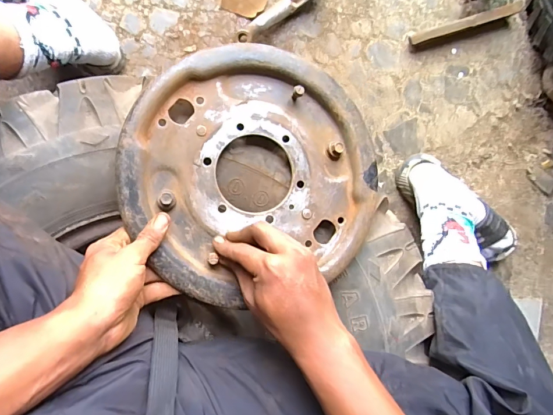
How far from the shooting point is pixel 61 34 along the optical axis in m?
0.45

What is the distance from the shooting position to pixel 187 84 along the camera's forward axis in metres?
0.41

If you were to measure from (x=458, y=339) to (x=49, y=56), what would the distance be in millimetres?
611

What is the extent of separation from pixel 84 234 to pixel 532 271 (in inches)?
33.11

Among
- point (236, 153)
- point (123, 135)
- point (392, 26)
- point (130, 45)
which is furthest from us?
point (392, 26)

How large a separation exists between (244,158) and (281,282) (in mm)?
171

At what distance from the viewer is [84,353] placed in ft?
0.98

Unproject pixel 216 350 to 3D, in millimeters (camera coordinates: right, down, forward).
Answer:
(-70, 162, 425)

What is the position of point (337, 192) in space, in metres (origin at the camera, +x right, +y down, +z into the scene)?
(0.073, -0.019, 0.458)

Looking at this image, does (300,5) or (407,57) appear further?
(407,57)

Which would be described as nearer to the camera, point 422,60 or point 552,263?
point 422,60

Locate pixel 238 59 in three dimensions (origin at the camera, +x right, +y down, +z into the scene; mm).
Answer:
(-44, -171, 417)

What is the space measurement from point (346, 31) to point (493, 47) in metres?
0.29

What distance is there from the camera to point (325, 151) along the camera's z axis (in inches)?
17.94

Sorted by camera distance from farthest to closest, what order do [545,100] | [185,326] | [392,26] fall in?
[545,100] → [392,26] → [185,326]

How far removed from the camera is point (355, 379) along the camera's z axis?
0.34 metres

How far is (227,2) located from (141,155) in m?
0.39

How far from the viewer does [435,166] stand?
66.5 cm

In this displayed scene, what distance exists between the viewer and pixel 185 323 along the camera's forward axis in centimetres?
49.5

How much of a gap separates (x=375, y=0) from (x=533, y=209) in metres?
0.52

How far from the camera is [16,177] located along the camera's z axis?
1.281 feet

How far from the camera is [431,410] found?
40.9 centimetres
